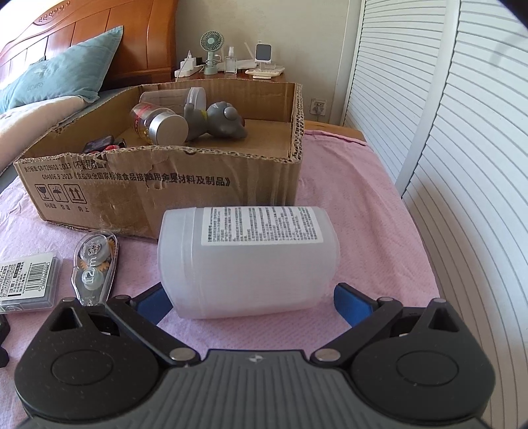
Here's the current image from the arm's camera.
Would the cardboard box near (165, 185) be cut away before the middle if you cropped the photo bit by bit from its right side? -> no
Suppose the image is mirrored so that its top and bottom trade places. Is the cardboard box near (165, 185) then on the left or right side? -> left
